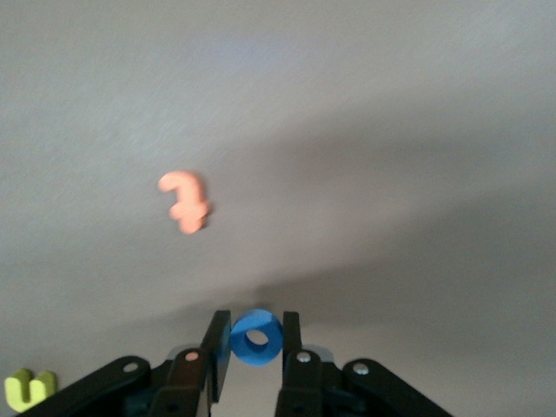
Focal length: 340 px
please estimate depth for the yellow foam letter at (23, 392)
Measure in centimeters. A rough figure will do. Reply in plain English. 20cm.
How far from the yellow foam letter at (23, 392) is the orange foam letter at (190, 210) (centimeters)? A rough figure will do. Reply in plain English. Somewhere around 16cm.
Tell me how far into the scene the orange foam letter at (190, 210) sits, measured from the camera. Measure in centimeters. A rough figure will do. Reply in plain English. The camera is 16cm from the orange foam letter at (190, 210).
